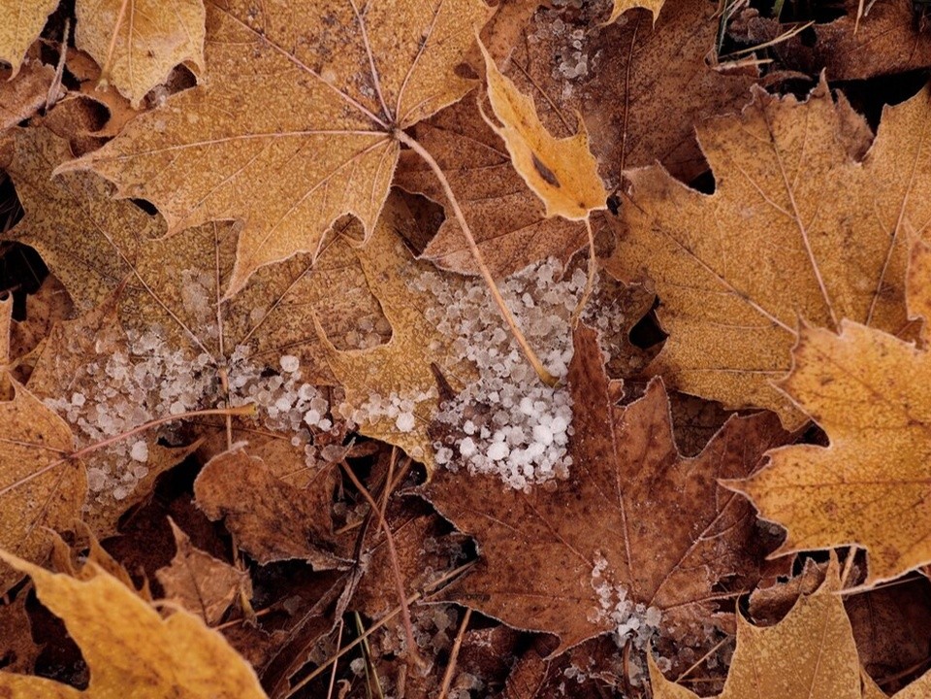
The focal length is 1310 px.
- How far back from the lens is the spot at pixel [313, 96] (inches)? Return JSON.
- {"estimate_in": 13.7}
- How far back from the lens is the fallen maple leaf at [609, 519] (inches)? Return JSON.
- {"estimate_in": 13.9}
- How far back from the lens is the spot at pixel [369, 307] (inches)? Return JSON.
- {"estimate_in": 14.4}
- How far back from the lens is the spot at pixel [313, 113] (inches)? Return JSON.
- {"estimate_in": 13.7}
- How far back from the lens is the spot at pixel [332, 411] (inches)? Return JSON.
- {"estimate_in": 14.3}
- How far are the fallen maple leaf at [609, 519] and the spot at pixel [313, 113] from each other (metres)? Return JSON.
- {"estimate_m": 0.135}
